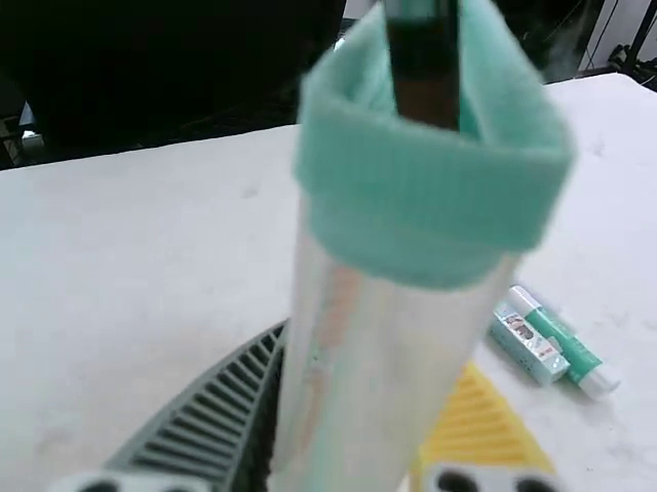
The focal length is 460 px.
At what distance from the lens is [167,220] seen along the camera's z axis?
13.78 inches

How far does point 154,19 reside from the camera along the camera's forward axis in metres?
0.51

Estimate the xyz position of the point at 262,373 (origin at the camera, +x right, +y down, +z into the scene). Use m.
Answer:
(-0.015, 0.029, 0.106)

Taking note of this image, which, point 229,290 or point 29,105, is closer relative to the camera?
point 229,290

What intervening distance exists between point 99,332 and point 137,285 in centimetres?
3.9

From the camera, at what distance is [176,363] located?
260 millimetres

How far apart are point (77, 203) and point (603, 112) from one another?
0.54 m

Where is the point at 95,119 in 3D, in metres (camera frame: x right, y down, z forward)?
(-0.299, -0.162, 0.600)

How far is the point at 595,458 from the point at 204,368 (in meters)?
0.21

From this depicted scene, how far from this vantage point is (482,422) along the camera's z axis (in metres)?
0.09

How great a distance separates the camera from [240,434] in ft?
0.29

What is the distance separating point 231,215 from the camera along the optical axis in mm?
357

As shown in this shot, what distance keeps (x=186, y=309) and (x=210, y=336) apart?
28mm

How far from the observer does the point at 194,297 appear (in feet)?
0.97

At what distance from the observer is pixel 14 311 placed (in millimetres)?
287

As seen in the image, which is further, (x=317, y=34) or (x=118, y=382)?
(x=317, y=34)

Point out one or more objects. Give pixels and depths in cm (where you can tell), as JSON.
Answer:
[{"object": "pouch", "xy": [411, 308]}, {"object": "small eraser", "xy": [526, 343], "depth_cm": 26.0}, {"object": "glue stick", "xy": [559, 343], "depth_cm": 26.1}]

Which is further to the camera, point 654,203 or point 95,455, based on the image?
point 654,203
